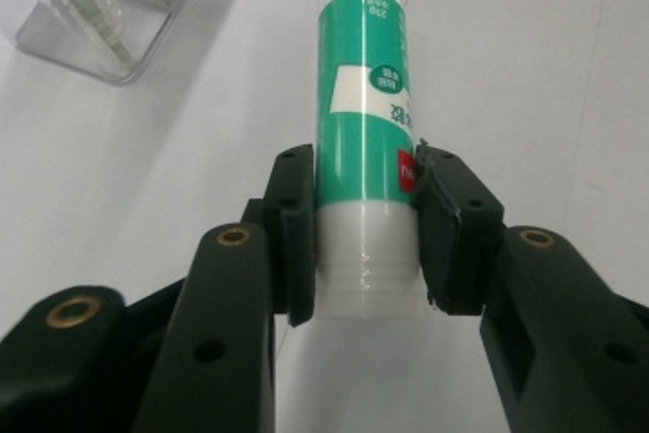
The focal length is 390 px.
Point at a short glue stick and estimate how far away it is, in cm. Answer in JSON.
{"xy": [366, 255], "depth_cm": 7.8}
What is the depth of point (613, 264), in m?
0.156
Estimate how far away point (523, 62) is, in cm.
18.1
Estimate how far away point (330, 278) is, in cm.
7.9
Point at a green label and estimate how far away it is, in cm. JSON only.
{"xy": [365, 168], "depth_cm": 8.2}
